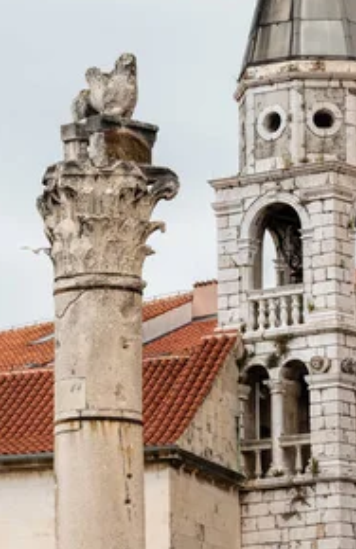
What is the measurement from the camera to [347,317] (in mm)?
49409

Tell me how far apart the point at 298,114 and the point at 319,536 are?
6301mm

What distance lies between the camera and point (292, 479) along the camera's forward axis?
1922 inches

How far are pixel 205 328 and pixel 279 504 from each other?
7745mm

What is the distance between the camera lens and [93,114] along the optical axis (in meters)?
31.3

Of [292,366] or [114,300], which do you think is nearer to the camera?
[114,300]

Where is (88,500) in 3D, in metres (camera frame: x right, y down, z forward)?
(-0.79, 1.99, 29.92)

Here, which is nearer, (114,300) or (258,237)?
(114,300)

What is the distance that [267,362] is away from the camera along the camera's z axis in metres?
49.6

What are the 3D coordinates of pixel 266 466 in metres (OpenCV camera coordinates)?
(1.27, 2.78, 49.34)

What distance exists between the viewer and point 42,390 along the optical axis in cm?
4919

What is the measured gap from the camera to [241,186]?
50646 millimetres

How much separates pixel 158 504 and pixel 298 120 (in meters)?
7.11

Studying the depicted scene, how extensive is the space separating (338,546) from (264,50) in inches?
300

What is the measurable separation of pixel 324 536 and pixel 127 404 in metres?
18.7

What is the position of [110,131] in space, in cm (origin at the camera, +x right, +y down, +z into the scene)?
(-61, -131, 3117)

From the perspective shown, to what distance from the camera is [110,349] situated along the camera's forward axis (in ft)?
99.0

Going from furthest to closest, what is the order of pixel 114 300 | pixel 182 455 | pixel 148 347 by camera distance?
pixel 148 347 → pixel 182 455 → pixel 114 300

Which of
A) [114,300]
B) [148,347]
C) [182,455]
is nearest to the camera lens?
[114,300]

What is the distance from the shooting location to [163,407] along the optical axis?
47542 millimetres

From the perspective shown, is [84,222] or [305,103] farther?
[305,103]

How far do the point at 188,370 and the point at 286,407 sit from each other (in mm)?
1595

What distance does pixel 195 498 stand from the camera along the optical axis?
155 ft
